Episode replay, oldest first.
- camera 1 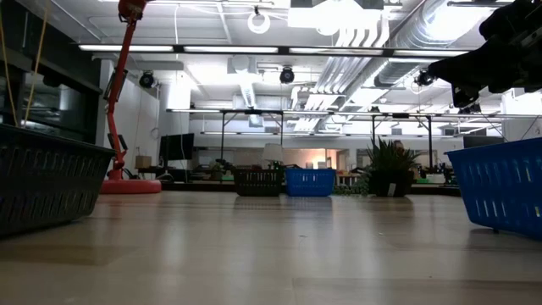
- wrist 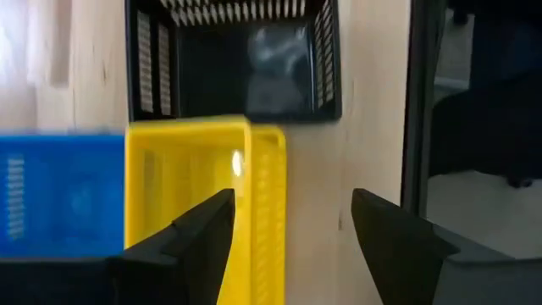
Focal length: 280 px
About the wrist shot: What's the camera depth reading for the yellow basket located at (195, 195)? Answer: Close to 249 mm.
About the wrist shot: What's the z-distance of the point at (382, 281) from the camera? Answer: 83 mm, roughly.
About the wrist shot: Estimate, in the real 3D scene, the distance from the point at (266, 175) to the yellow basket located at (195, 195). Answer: Estimated: 78 mm.
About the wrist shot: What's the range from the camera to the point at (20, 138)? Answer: The depth is 239 mm.
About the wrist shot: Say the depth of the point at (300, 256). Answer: 264 mm or so.
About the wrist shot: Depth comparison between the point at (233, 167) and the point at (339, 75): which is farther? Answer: The point at (233, 167) is the farther one.
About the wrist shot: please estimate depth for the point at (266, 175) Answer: I'd estimate 212 mm.
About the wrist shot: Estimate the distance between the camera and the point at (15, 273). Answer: Maybe 33 mm.
